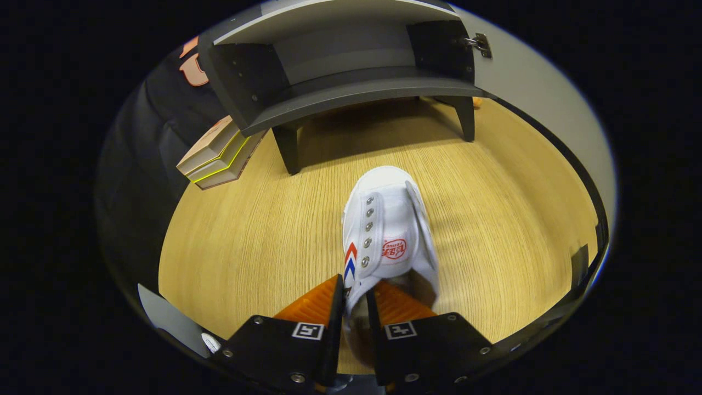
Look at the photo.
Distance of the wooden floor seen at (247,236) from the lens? 219 mm
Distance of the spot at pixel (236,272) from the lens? 185 mm
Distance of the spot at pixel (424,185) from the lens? 201 mm
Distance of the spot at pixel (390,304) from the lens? 96 mm
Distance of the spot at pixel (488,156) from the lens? 206 mm
